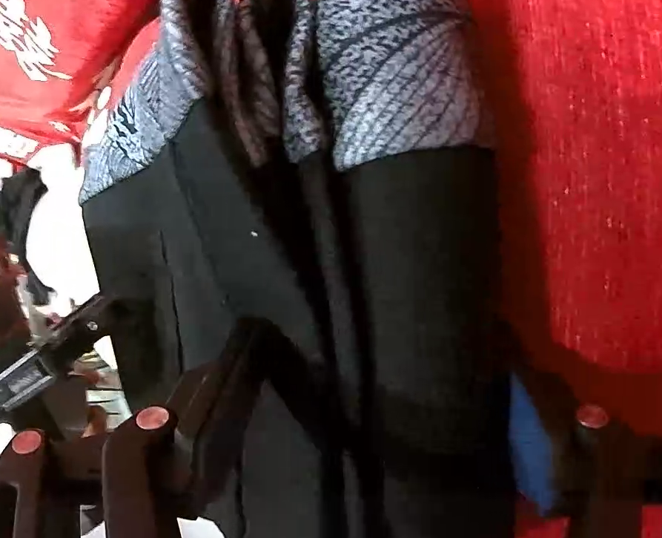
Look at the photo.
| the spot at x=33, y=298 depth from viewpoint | 1.390 metres |
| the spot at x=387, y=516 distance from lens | 0.092 metres |
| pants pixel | x=371, y=301 |
